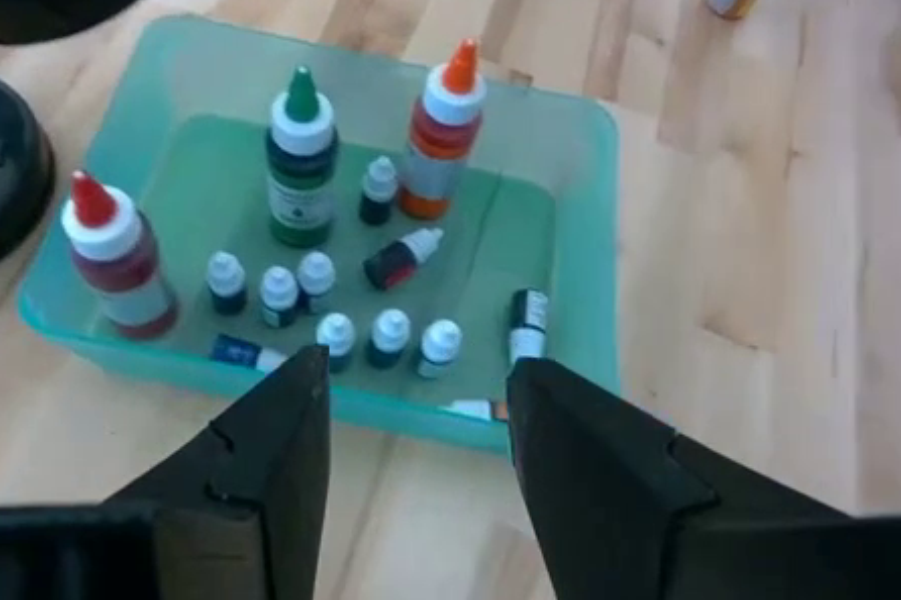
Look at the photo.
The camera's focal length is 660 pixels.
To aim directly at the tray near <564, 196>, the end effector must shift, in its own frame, down.
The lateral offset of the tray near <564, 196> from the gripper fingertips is 0.106 m to the right.
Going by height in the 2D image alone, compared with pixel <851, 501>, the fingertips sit higher.
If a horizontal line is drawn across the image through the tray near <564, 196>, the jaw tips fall below it.
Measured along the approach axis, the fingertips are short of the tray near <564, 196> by 0.283 m.
